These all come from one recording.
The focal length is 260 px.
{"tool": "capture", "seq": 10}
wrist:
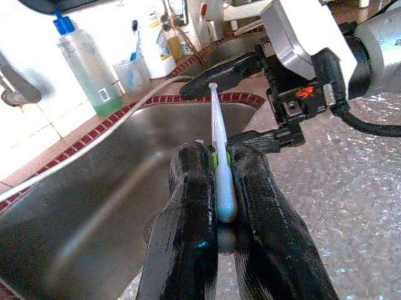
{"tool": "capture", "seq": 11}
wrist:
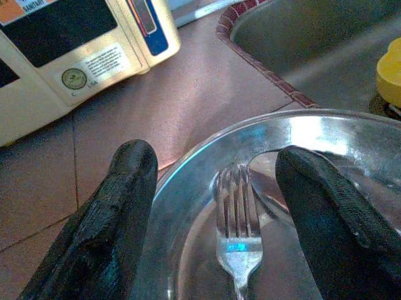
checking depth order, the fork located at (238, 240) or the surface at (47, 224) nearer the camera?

Going with the fork located at (238, 240).

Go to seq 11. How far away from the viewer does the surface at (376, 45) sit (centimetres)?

Roughly 42 centimeters.

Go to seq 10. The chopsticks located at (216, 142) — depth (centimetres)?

The chopsticks located at (216, 142) sits about 10 centimeters away.

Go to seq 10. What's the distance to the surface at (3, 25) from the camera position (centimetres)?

I'd say 44 centimeters.

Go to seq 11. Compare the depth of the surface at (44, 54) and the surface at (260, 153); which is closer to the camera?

It looks like the surface at (260, 153) is nearer.

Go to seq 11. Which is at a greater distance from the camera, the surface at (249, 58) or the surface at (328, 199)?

The surface at (249, 58) sits farther back.

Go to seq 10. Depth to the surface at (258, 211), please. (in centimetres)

It's about 6 centimeters away.

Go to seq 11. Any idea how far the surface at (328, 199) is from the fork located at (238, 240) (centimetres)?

About 7 centimeters, straight-line.

